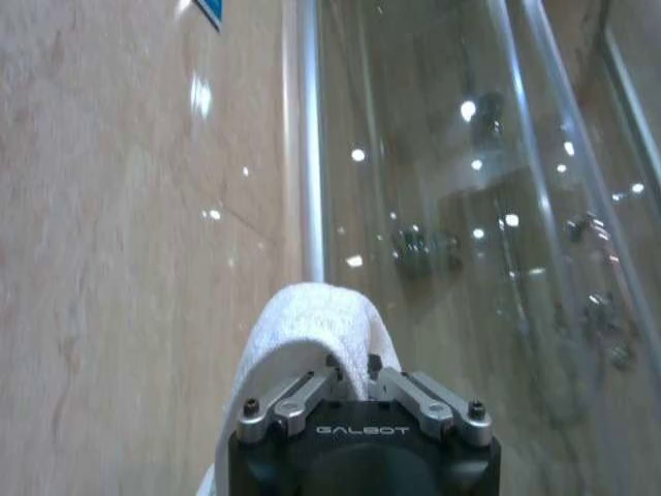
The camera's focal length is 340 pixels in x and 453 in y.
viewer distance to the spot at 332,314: 0.186 m
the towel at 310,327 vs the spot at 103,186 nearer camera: The towel at 310,327
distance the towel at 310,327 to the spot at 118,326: 0.200 m
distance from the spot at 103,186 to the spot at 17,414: 0.143 m
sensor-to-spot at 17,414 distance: 0.215 m
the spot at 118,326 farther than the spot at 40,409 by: 0.055 m
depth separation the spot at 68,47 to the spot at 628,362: 0.124 m
